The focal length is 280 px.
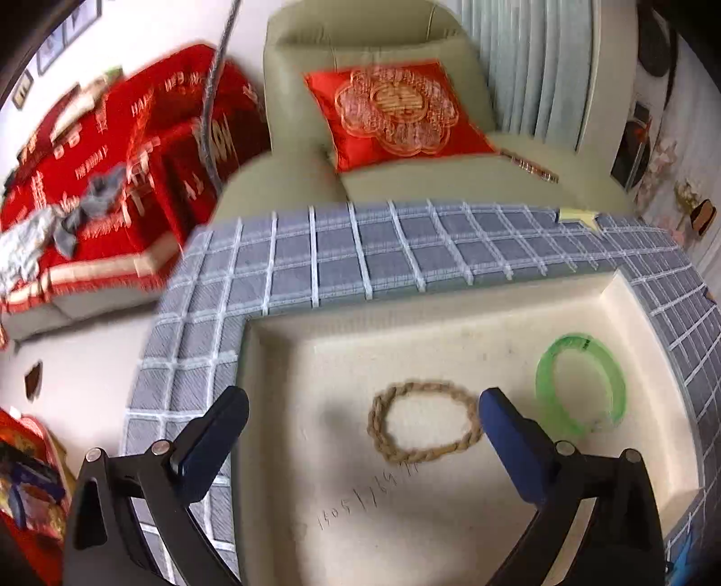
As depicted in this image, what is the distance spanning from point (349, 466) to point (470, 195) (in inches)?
18.80

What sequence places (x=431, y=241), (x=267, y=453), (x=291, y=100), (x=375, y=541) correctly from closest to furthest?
1. (x=375, y=541)
2. (x=267, y=453)
3. (x=431, y=241)
4. (x=291, y=100)

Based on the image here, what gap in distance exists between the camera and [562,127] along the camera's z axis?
0.58m

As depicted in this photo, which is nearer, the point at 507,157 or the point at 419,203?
the point at 419,203

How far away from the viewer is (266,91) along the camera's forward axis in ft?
2.13

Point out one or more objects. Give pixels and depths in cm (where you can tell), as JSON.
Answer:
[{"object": "green bangle", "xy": [581, 383]}, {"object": "cream tray", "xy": [315, 387], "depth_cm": 15.5}, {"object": "braided rope bracelet", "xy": [423, 421]}]

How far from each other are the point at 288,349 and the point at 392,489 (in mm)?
103

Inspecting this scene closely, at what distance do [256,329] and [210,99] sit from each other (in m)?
0.51

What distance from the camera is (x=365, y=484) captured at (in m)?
0.12

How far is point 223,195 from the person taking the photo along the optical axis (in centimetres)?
43.1

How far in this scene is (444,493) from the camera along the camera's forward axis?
0.11m

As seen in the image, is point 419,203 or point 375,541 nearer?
point 375,541

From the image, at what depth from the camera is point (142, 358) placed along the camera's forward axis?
0.557 feet

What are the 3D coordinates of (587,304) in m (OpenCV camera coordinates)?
(0.188, -0.004, 0.178)

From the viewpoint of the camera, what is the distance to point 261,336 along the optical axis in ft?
0.51

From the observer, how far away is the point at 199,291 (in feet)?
0.70

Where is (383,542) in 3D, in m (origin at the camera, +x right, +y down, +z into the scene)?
(0.010, 0.114, 0.100)

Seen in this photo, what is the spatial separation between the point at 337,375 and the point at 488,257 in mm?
159
